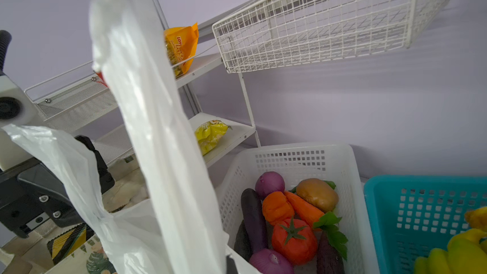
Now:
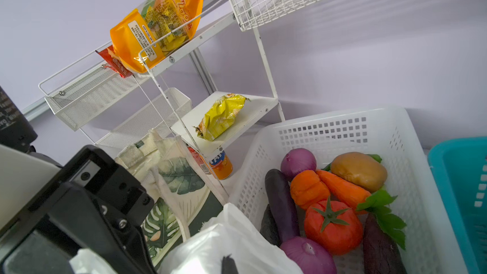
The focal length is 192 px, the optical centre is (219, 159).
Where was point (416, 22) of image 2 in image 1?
[359, 83]
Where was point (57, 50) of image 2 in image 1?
[48, 59]
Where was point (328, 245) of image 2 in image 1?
[290, 257]
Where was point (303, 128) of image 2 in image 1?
[275, 154]
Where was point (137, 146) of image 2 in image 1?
[127, 161]
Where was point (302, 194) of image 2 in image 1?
[272, 212]
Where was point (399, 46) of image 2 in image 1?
[348, 98]
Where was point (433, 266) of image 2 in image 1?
[361, 272]
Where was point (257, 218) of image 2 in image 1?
[233, 232]
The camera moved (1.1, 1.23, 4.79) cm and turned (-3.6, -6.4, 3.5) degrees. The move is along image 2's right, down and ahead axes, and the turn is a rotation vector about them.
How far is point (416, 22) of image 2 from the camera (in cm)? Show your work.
In image 1: (359, 83)
Lens distortion: small, but non-square pixels can throw off triangulation
Depth: about 28.4 cm
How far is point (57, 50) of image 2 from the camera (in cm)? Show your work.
In image 1: (48, 59)
Lens distortion: small, but non-square pixels can throw off triangulation
Depth: about 55.6 cm
